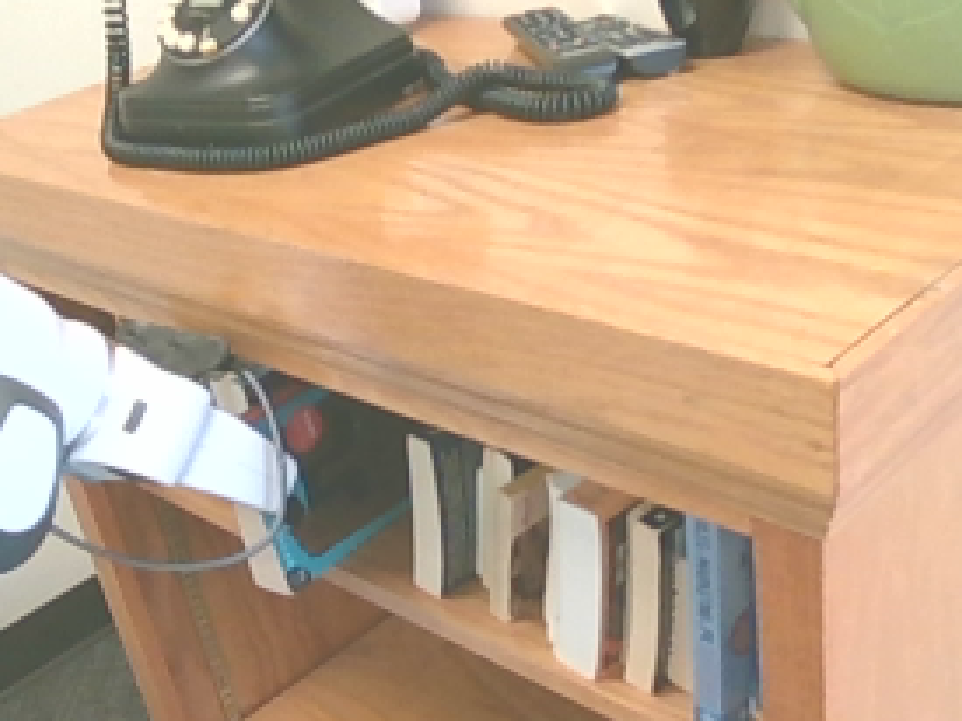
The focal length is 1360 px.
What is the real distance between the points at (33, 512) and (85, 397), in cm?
8.6
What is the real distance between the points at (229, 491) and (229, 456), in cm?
2.1
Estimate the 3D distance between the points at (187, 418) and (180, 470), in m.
0.031
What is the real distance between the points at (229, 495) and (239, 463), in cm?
2.0
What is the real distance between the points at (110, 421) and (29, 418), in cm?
7.3
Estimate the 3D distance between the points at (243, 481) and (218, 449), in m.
0.025
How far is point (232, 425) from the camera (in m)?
0.821
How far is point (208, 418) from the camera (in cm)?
81.1
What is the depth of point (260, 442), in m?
0.833
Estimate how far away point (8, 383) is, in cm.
73.5
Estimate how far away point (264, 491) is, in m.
0.842
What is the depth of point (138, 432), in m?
0.804
